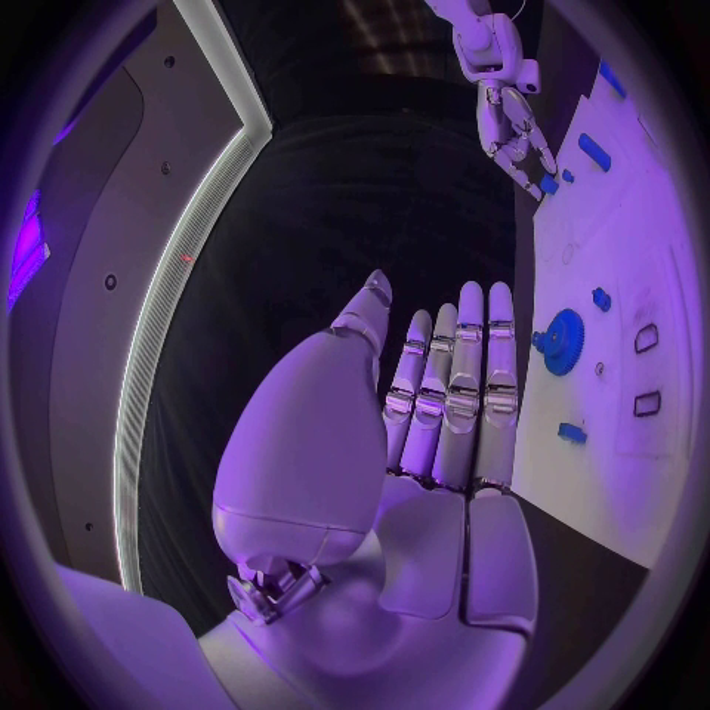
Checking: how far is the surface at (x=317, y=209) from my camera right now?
68.6 centimetres

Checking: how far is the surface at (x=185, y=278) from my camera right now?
85.1 centimetres

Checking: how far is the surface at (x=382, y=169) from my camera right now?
65.7 centimetres

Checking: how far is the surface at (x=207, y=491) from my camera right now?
52.9 centimetres

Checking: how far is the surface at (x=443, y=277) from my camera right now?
49.7 centimetres

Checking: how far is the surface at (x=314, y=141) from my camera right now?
86.4 centimetres

